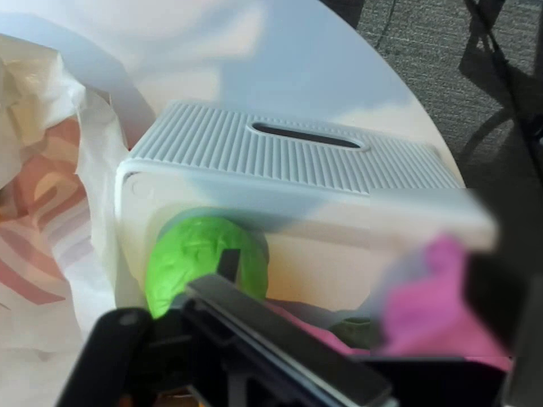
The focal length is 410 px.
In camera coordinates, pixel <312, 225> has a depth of 11.3 in.
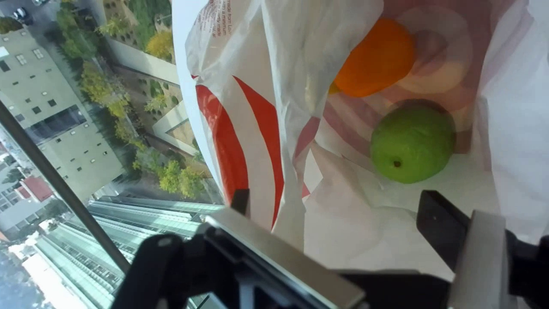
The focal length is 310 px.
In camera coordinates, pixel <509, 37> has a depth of 5.7 in.
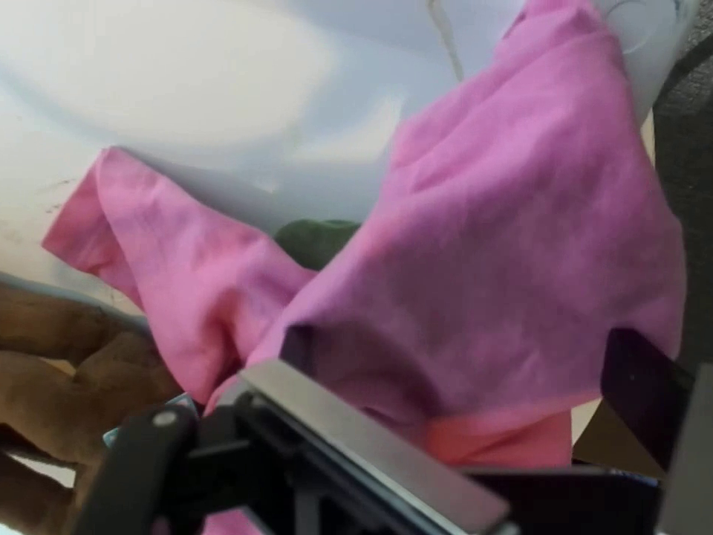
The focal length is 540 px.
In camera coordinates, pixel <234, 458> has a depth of 4.3 in.
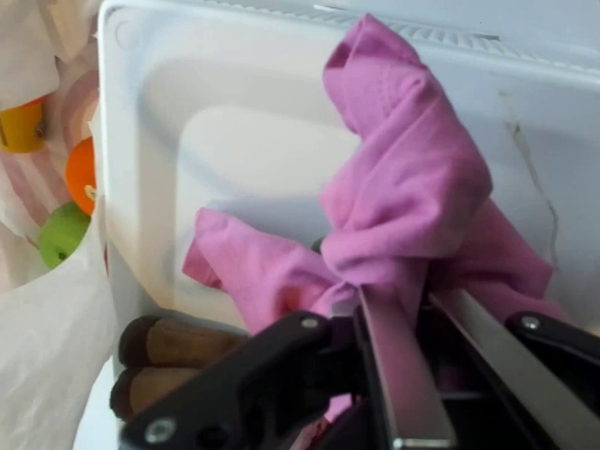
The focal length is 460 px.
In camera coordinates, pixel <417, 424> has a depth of 2.9 in.
